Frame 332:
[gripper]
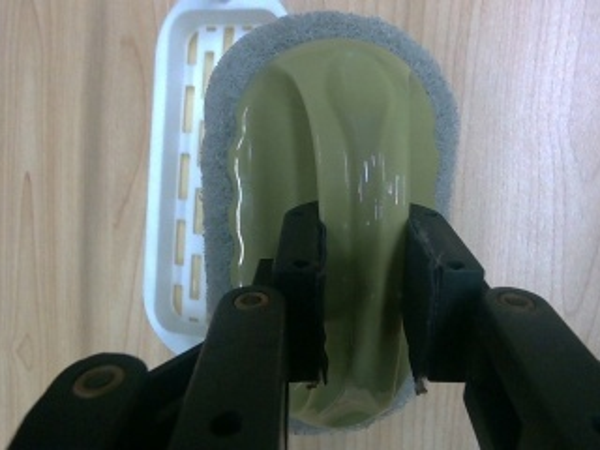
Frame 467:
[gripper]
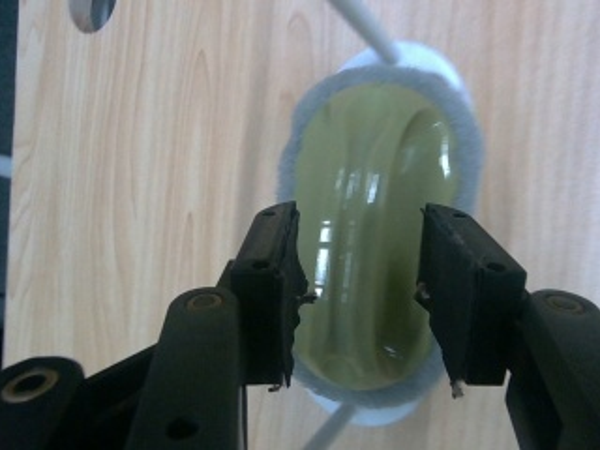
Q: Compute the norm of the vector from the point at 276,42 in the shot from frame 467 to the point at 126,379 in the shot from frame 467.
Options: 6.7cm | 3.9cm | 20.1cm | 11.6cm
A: 20.1cm
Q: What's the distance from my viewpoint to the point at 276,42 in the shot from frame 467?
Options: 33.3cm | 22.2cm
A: 22.2cm
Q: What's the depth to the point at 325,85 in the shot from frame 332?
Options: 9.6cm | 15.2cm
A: 9.6cm
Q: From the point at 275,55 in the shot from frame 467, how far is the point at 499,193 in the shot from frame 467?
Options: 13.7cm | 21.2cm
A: 13.7cm
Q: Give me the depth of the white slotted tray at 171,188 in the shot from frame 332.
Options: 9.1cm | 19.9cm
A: 19.9cm
